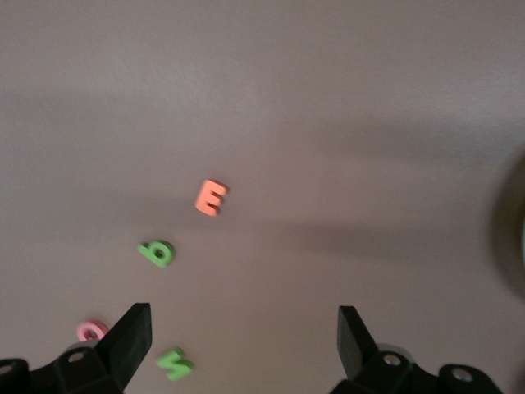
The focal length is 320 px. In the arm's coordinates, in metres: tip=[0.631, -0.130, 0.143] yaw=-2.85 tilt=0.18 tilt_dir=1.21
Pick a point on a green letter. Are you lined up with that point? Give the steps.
Green letter: at (157, 252)
Spot straight below the gripper: (270, 230)
Offset right in the picture ≈ -0.117 m
Offset up in the picture ≈ -0.025 m
Picture right, in the arm's axes = (cos(yaw), sin(yaw)) = (cos(-2.85), sin(-2.85)) = (-0.958, -0.287)
Picture up, in the arm's axes = (-sin(yaw), cos(yaw)) = (0.287, -0.958)
Move = offset right * picture right + offset up * picture up = -0.117 * (-0.958, -0.287) + (-0.025) * (0.287, -0.958) = (0.105, 0.058) m
Target = tip + move = (0.631, -0.130) + (0.105, 0.058) = (0.736, -0.072) m
Distance to move = sqrt(0.105^2 + 0.058^2) = 0.120 m
Lined up (within 0.02 m)? 0.120 >= 0.02, so no
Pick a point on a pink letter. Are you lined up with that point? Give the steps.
Pink letter: at (93, 331)
Spot straight below the gripper: (270, 230)
Offset right in the picture ≈ -0.207 m
Offset up in the picture ≈ -0.127 m
Picture right, in the arm's axes = (cos(yaw), sin(yaw)) = (cos(-2.85), sin(-2.85)) = (-0.958, -0.287)
Picture up, in the arm's axes = (-sin(yaw), cos(yaw)) = (0.287, -0.958)
Move = offset right * picture right + offset up * picture up = -0.207 * (-0.958, -0.287) + (-0.127) * (0.287, -0.958) = (0.162, 0.181) m
Target = tip + move = (0.631, -0.130) + (0.162, 0.181) = (0.793, 0.051) m
Distance to move = sqrt(0.162^2 + 0.181^2) = 0.243 m
Lined up (within 0.02 m)? 0.243 >= 0.02, so no
